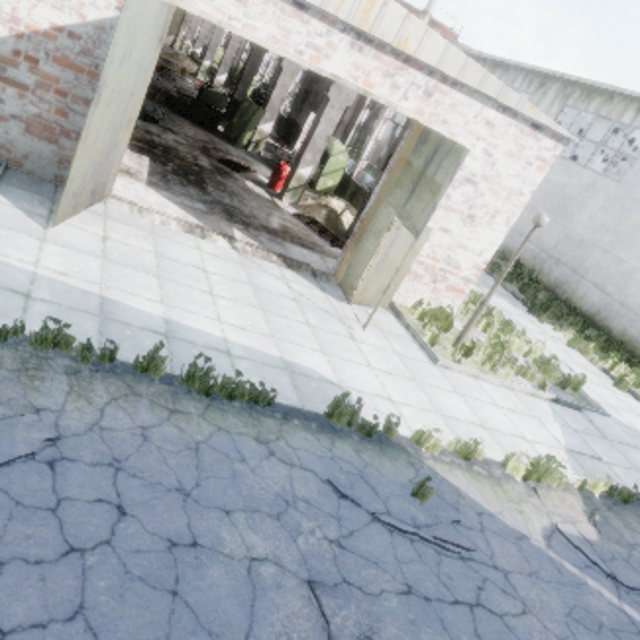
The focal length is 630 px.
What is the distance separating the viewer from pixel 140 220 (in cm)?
1256

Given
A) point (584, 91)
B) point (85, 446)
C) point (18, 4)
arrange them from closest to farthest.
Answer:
point (85, 446)
point (18, 4)
point (584, 91)

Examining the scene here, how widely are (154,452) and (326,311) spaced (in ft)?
22.8

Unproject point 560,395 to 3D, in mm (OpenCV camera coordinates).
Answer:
(5455, 1756, 15470)

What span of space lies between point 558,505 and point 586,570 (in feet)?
4.61

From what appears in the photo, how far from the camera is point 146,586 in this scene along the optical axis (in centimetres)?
509

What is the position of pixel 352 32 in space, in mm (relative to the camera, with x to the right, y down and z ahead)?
(552, -5615, 12500)

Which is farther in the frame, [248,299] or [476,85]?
[476,85]

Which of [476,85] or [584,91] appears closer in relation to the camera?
[476,85]

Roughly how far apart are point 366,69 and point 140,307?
7.06m

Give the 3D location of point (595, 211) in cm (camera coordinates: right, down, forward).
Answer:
(1076, -435, 2681)

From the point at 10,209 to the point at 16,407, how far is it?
5.36 meters

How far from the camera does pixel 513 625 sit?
713 cm

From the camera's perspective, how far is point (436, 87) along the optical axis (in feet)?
44.5

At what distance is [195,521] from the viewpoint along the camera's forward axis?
19.7ft

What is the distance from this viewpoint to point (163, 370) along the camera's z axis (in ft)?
25.1

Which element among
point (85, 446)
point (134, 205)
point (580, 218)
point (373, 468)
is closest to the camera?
point (85, 446)

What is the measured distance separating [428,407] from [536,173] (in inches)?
277

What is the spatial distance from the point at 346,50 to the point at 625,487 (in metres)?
9.53

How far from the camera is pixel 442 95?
13677mm

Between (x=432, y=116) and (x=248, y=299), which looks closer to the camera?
(x=248, y=299)

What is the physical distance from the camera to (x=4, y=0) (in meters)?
10.4

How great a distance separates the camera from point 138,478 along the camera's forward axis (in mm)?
6131
